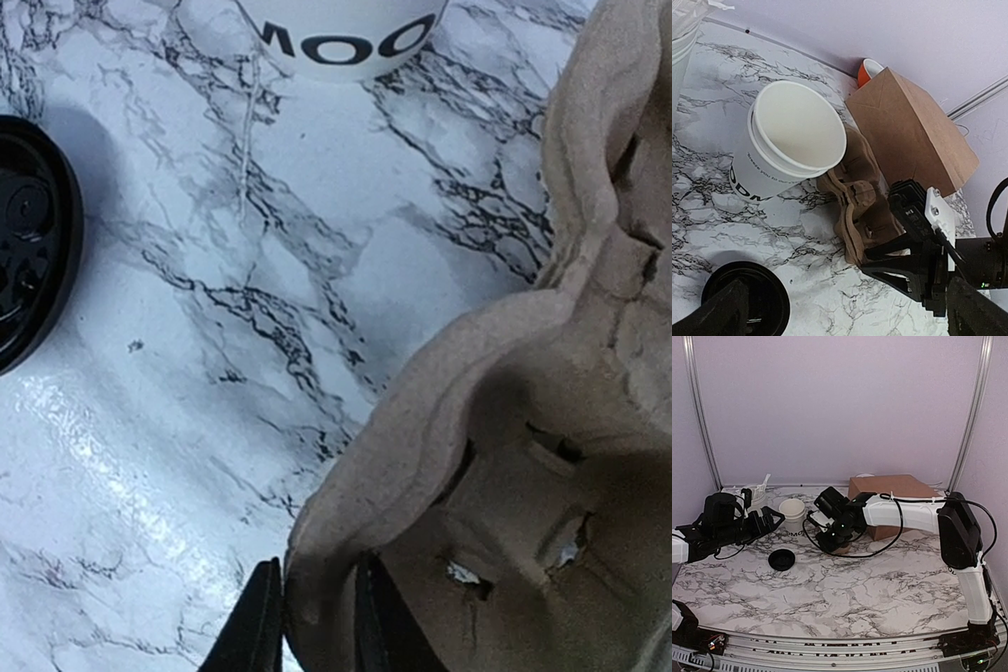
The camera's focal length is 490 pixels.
dist point (374,470) to the brown pulp cup carrier at (582,421) (millimetres)	56
depth to point (614,638) (millimetres)	93
point (245,378) z distance from camera (millimetres)	142
